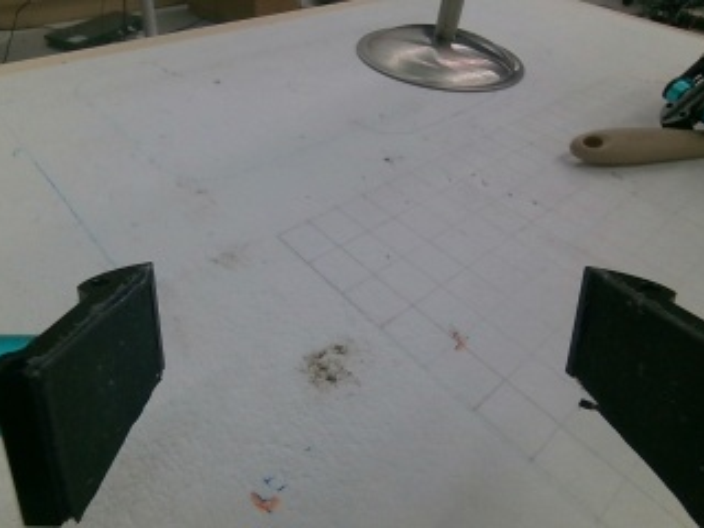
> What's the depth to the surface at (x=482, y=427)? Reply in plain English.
Looking through the camera, the surface at (x=482, y=427) is about 17.2 cm away.
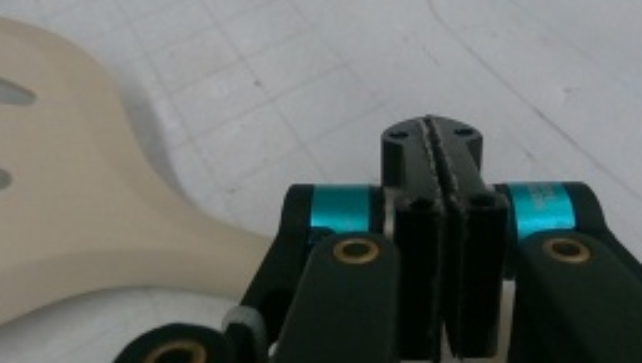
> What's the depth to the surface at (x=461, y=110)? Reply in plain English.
Looking through the camera, the surface at (x=461, y=110) is about 13.9 cm away.
